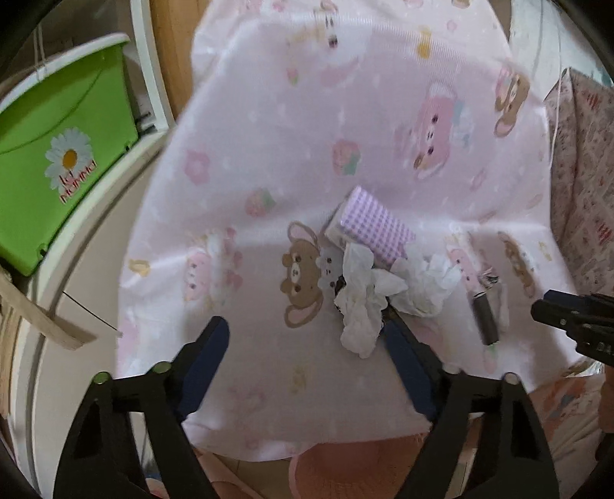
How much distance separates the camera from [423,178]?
0.19 metres

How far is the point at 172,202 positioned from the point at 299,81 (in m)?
0.13

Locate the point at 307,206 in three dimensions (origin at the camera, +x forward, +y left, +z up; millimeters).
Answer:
(205, -2, 44)

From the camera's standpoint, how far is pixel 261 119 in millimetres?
140

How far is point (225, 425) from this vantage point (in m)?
0.13

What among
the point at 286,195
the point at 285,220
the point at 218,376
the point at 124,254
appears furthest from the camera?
the point at 124,254

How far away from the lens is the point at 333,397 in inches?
5.64

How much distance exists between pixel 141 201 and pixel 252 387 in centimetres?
43.0

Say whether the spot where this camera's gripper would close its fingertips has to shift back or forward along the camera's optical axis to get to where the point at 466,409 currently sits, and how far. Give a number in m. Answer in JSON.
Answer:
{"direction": "back", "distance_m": 0.082}

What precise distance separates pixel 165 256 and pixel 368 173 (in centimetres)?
20.5

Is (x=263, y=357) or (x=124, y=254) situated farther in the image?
(x=124, y=254)

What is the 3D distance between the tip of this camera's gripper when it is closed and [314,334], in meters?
0.05

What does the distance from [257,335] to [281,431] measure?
0.08 metres

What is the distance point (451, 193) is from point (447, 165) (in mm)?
37

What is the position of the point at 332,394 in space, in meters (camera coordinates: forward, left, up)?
(0.145, -0.019, -0.097)

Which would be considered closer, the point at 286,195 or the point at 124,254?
the point at 286,195

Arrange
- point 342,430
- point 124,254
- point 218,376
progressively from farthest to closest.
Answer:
point 124,254 > point 218,376 > point 342,430

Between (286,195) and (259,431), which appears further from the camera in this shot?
(286,195)

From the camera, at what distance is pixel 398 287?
158 millimetres

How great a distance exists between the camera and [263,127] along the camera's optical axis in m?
0.14

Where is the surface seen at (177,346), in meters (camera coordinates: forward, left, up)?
(0.165, 0.107, -0.075)

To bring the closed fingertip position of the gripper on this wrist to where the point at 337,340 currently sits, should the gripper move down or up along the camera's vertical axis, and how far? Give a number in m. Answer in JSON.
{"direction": "down", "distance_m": 0.029}

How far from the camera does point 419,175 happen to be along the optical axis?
0.19m

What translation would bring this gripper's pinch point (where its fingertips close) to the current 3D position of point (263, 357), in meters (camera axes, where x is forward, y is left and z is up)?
(0.032, 0.031, -0.041)

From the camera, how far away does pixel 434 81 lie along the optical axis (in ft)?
0.39

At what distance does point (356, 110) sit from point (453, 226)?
6.88 inches

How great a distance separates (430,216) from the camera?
22.6 centimetres
